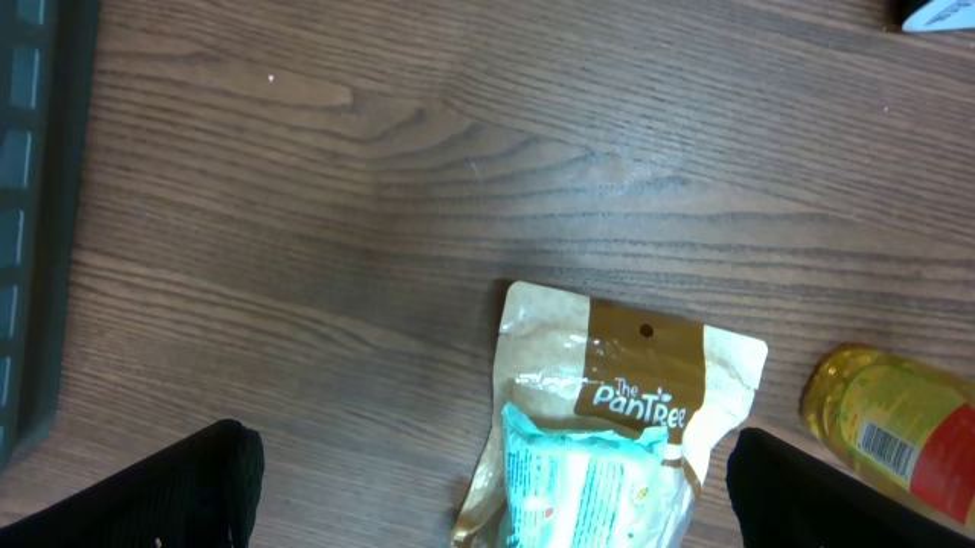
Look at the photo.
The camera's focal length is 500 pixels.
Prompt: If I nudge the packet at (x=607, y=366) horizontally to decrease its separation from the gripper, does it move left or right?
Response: left

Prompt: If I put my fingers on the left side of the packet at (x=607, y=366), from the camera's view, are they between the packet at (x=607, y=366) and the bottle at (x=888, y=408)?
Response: no

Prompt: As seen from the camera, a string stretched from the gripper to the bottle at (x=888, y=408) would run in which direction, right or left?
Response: right

